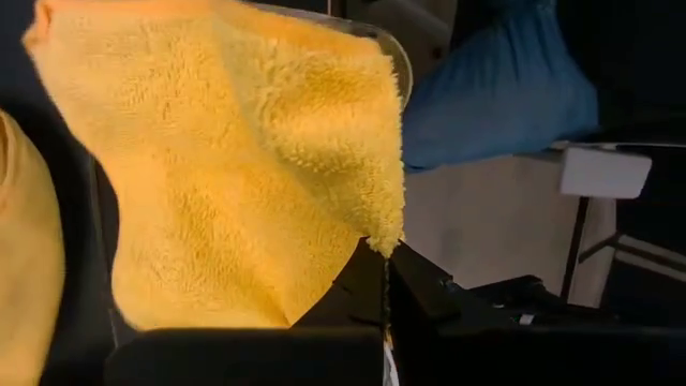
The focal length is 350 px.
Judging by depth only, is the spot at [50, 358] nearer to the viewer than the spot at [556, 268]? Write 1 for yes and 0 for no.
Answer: 1
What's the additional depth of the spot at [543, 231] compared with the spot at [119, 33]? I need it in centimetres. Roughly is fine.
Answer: 150
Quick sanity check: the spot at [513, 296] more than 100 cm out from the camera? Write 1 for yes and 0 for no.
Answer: 0
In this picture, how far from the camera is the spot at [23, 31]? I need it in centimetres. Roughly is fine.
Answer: 21
